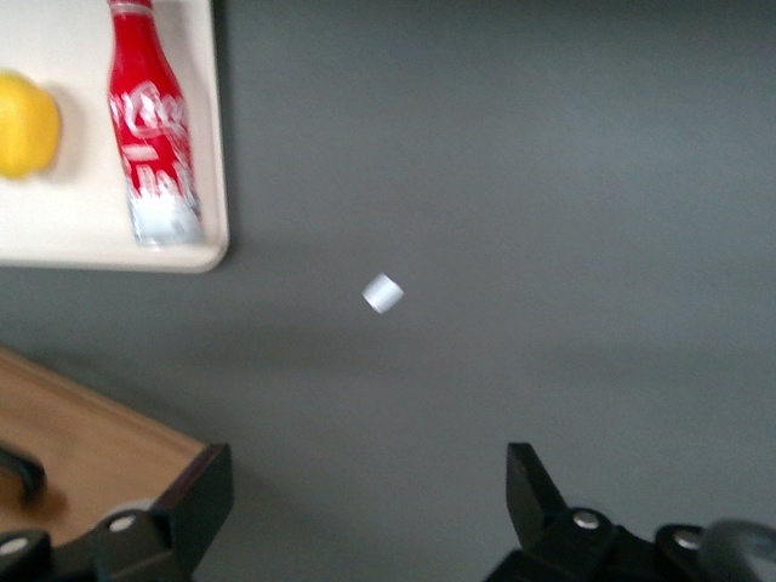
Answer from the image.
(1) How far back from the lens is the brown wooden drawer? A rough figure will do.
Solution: ~40 centimetres
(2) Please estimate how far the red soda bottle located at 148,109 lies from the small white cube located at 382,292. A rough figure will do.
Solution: ~23 centimetres
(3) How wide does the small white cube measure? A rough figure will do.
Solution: ~3 centimetres
